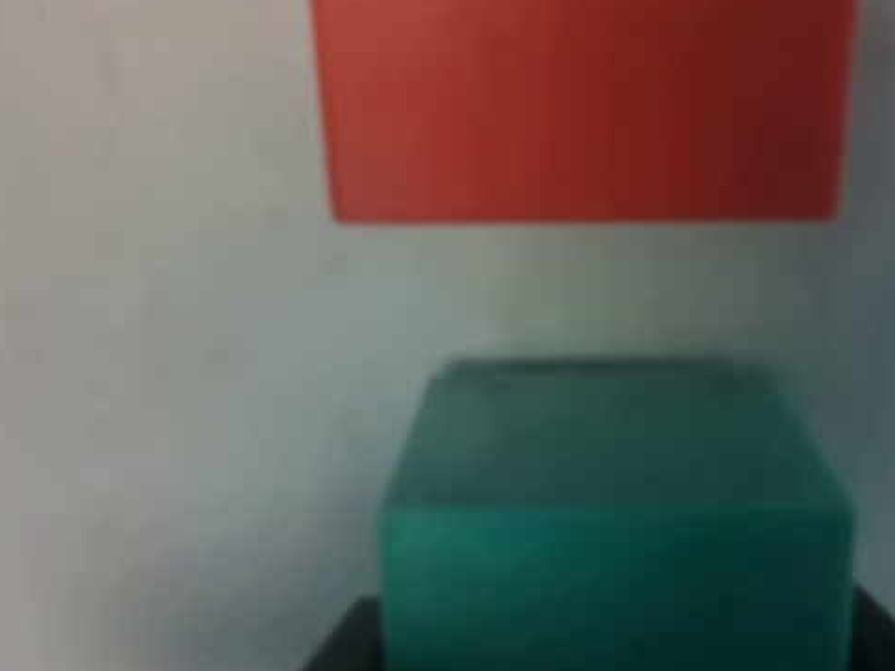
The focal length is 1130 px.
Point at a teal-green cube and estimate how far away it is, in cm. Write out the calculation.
Pixel: (619, 539)
Edge pixels: (385, 586), (851, 586)
Span in pixels = 851 − 385 = 466 px
True span ≈ 4.4 cm
Depth = focal length × true span / span in pixels = 1130 × 4.4 / 466 = 10.7 cm
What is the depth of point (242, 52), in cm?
12.0
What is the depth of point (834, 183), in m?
0.104
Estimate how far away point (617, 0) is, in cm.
9.7
